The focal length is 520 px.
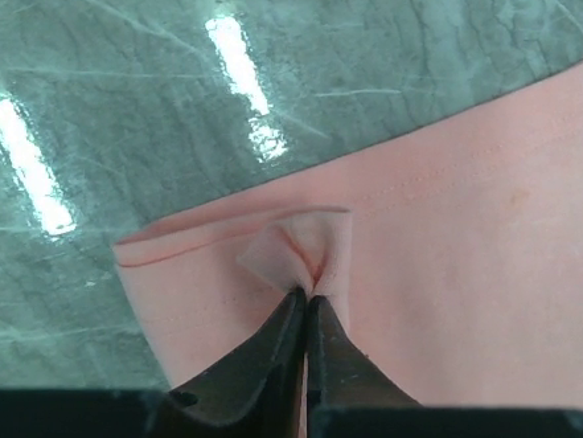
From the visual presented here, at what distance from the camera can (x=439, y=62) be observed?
0.187m

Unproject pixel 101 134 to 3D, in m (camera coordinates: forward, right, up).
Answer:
(0.174, -0.062, 0.027)

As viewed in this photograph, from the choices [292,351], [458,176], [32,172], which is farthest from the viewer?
[458,176]

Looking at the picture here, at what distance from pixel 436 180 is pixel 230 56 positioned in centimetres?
8.7

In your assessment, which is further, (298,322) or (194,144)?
(194,144)

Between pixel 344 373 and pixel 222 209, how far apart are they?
0.107m

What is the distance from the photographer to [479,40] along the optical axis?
0.618 ft

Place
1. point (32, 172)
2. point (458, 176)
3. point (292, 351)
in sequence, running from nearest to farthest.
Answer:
point (292, 351)
point (32, 172)
point (458, 176)

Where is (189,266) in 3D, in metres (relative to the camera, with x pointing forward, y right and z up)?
(0.186, -0.036, -0.017)

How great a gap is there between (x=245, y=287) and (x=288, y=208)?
3.3 cm

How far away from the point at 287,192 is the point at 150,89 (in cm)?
5.7

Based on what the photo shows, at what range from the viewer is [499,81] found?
19.2 centimetres

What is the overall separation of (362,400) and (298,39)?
5.36 inches

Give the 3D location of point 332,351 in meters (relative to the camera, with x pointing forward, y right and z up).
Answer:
(0.098, 0.008, -0.025)

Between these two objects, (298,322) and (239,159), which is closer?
(298,322)

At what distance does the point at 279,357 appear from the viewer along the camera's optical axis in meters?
0.095

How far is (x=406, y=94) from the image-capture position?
188 millimetres

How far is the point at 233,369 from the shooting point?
9.0 cm

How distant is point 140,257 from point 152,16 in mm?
79

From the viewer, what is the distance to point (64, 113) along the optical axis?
172 mm

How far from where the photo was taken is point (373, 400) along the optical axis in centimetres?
7.5

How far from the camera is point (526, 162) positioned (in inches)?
7.85

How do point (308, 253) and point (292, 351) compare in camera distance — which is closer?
point (292, 351)
